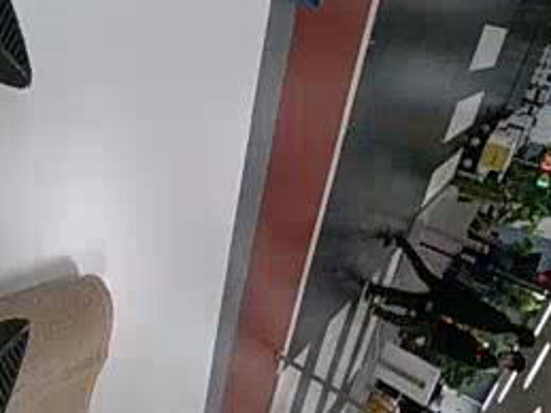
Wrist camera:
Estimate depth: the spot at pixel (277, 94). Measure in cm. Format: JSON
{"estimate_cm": 217.3}

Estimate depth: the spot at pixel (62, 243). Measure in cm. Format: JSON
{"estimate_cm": 31.6}

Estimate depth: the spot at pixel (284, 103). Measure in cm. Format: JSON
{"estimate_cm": 225.8}

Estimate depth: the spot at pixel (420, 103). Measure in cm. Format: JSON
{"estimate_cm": 448.6}

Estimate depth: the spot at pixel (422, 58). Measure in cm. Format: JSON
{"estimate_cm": 399.7}

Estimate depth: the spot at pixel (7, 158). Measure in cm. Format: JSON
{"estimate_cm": 25.4}

